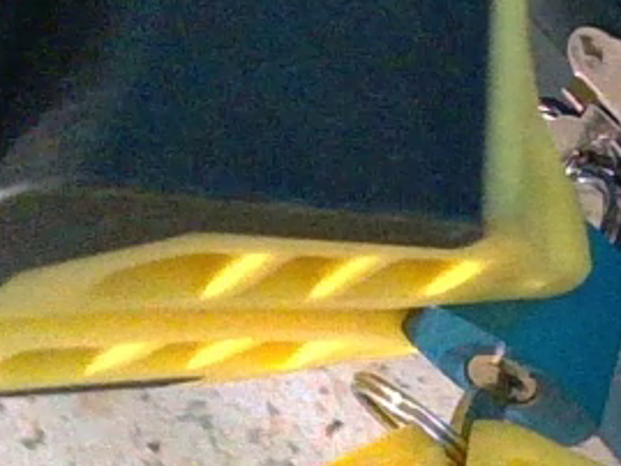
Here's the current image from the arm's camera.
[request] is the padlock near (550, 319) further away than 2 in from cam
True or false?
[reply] True.
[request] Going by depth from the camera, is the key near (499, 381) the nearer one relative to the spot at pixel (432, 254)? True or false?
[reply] False.
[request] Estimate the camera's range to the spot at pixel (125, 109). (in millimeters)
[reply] Approx. 52 mm.
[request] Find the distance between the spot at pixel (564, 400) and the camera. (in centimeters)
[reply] Approx. 9.5 cm.
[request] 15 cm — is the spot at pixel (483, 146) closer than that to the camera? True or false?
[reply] True.
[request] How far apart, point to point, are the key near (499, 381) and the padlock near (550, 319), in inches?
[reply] Approx. 0.3 in.
